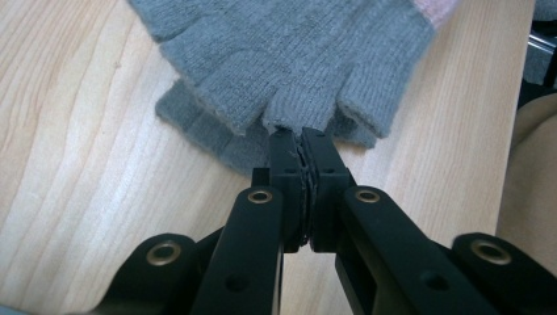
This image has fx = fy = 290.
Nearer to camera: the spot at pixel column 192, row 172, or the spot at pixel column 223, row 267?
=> The spot at pixel column 223, row 267.
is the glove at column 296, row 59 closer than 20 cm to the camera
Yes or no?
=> Yes.
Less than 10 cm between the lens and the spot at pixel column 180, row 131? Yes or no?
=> No.
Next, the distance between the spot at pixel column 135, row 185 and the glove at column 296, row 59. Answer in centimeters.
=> Approx. 10.2 cm.
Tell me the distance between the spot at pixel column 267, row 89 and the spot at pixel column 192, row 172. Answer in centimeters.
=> Approx. 6.5 cm.
